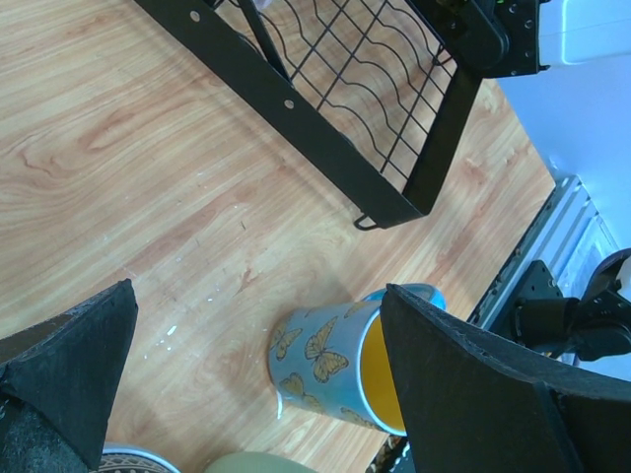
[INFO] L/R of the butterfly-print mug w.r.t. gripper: Right.
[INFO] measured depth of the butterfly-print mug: 27.8 cm.
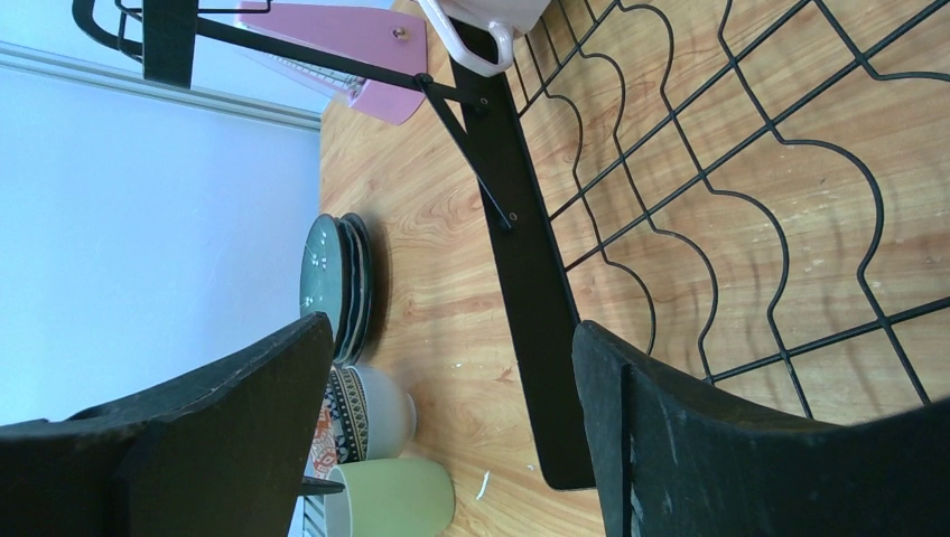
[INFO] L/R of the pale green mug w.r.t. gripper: Left.
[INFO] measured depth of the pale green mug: 40.6 cm.
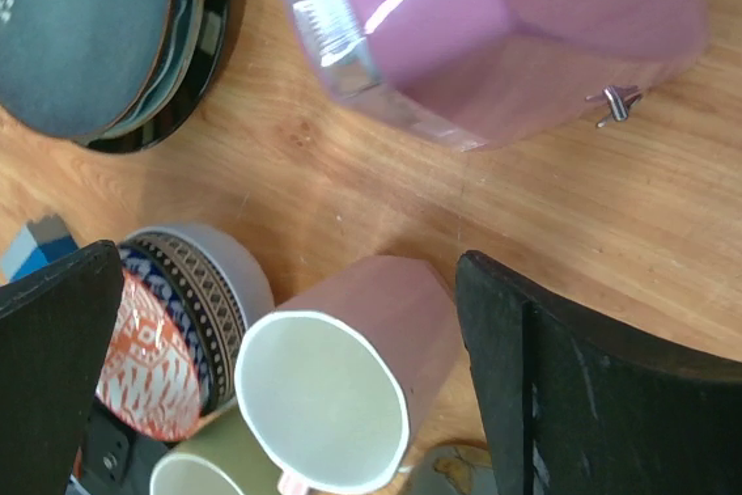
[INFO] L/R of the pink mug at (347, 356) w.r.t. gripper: Right.
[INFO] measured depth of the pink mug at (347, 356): 25.1 cm.
